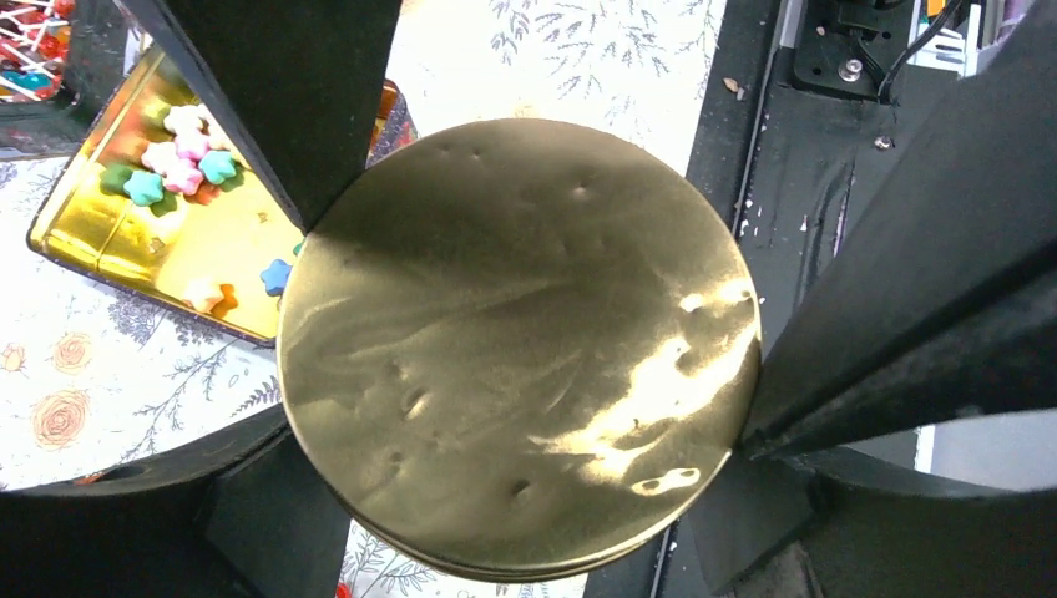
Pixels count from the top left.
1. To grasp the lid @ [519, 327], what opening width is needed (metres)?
0.079
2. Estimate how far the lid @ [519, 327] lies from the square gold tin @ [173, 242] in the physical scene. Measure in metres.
0.357
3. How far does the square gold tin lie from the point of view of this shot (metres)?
0.353
